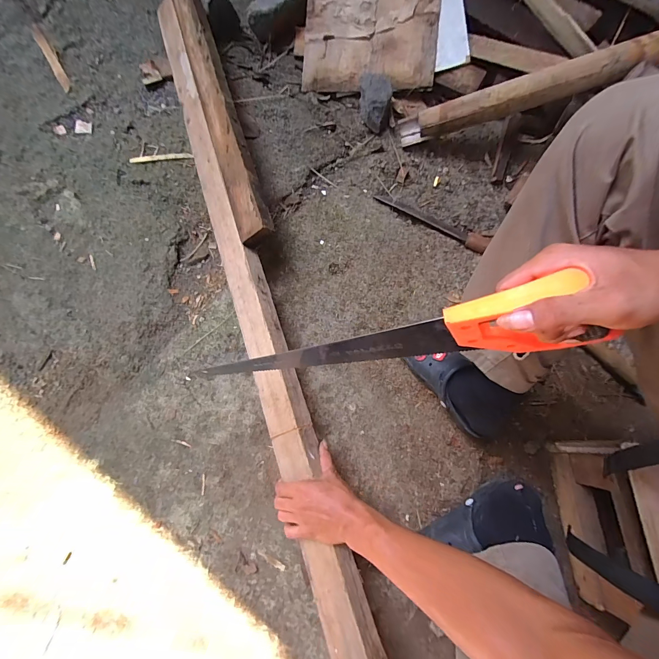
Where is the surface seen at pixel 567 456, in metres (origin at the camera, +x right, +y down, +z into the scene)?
(0.443, 0.236, 0.608)

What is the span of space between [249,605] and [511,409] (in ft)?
1.99

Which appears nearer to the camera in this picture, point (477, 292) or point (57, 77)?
point (477, 292)

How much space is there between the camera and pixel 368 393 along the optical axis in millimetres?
645

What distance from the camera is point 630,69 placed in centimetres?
63.5

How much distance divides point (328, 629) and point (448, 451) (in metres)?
0.34

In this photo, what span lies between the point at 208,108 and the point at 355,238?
1.373 ft

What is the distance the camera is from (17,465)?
59.9 centimetres

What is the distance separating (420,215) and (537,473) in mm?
592

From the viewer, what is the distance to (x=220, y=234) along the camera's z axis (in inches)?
25.81

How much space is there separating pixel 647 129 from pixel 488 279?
0.20 m

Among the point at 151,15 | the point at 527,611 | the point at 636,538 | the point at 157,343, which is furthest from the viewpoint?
the point at 151,15

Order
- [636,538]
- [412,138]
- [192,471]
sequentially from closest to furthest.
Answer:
[636,538] < [192,471] < [412,138]

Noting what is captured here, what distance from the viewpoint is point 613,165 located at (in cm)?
26.1

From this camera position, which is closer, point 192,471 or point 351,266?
point 192,471

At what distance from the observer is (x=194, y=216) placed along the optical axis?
758mm

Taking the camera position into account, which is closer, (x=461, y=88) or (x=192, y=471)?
(x=192, y=471)

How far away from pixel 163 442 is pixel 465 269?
714 mm

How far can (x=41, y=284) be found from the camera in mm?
682

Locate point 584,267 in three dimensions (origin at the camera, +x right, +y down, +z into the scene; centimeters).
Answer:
(17.5, -4.3, 22.4)

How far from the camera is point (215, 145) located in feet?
2.24

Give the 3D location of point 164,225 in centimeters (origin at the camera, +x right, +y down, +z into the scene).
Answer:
(-37.3, -23.6, 73.9)

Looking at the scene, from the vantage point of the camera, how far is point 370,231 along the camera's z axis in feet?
2.43
